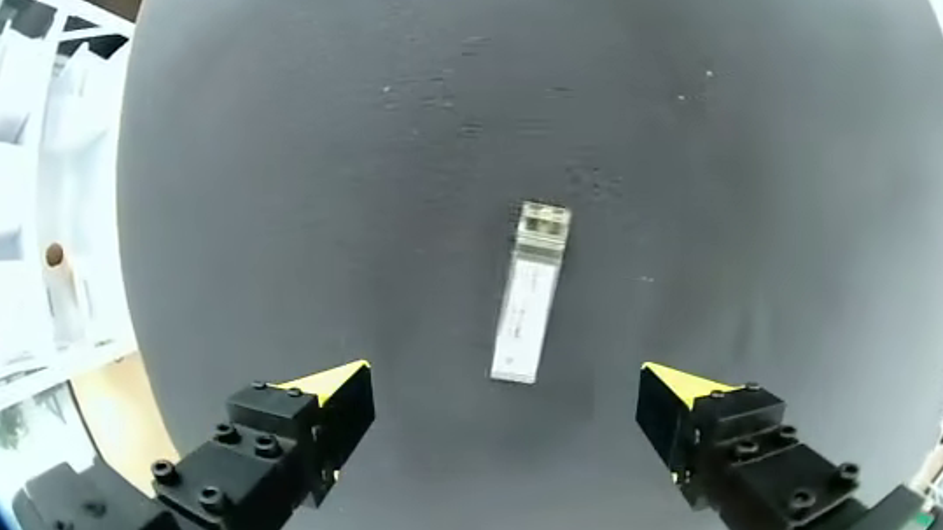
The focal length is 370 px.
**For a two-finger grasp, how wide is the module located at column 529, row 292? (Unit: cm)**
1.5cm.

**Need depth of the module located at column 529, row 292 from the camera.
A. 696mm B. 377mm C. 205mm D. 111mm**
D

